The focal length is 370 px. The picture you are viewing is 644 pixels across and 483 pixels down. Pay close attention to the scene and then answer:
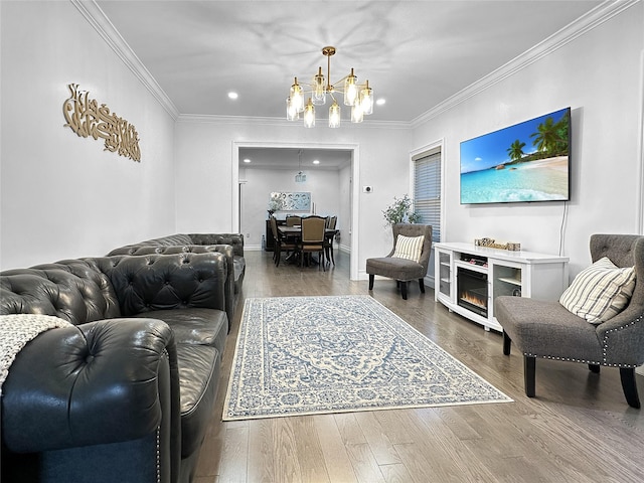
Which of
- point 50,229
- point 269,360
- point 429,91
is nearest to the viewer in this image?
point 50,229

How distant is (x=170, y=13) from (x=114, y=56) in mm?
753

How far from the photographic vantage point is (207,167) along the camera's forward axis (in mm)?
5707

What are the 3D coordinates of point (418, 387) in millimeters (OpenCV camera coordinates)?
(585, 892, 2256)

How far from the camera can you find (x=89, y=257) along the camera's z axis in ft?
8.64

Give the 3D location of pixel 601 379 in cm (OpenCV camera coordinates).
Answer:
(181, 89, 239)

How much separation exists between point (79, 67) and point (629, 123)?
3.78 meters

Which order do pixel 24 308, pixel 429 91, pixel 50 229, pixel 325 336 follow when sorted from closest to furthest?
1. pixel 24 308
2. pixel 50 229
3. pixel 325 336
4. pixel 429 91

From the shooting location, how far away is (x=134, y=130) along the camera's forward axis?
3645 millimetres

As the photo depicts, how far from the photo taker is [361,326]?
11.3ft

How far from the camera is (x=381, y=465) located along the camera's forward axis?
1582mm

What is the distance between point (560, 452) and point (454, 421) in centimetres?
46

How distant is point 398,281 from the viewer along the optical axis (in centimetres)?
493

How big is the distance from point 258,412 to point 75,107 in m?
2.24

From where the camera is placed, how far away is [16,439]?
0.81m

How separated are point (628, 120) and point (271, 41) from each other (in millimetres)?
2780

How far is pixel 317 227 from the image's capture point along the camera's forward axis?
284 inches

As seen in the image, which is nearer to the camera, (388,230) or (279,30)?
(279,30)

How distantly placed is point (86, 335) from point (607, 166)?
10.9ft

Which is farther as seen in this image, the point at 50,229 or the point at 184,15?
the point at 184,15

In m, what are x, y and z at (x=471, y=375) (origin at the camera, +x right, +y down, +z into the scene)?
(0.98, 0.88, 2.43)

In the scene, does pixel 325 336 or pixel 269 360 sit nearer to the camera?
pixel 269 360

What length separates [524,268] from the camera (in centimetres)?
294
